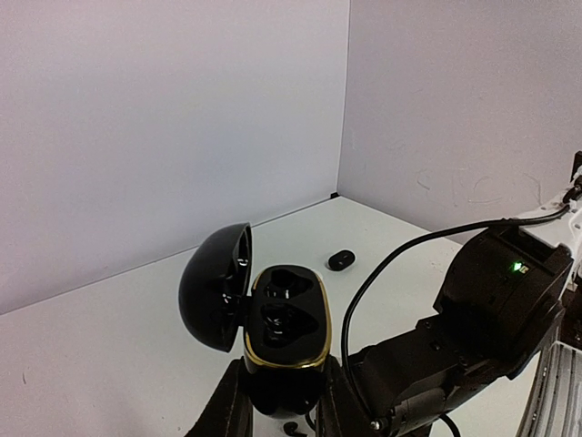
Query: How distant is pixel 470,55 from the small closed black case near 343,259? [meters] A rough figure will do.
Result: about 0.60 m
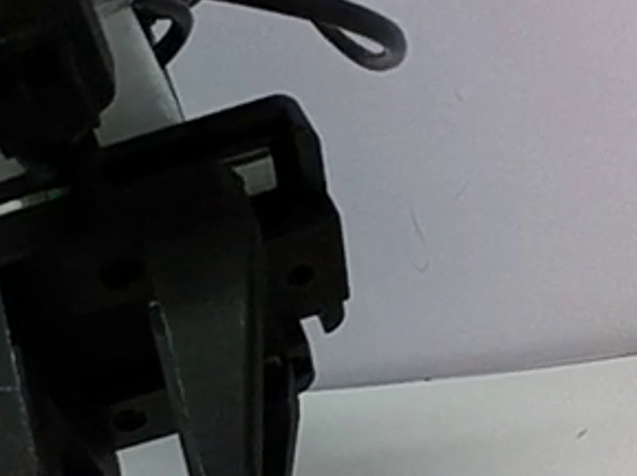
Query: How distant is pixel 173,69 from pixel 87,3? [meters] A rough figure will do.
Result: about 0.43 m
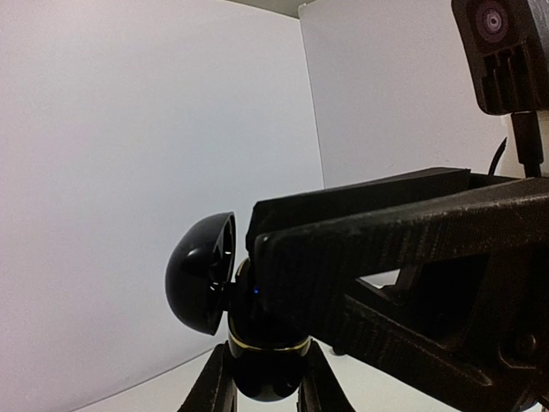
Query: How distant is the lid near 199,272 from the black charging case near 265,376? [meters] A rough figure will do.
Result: about 0.03 m
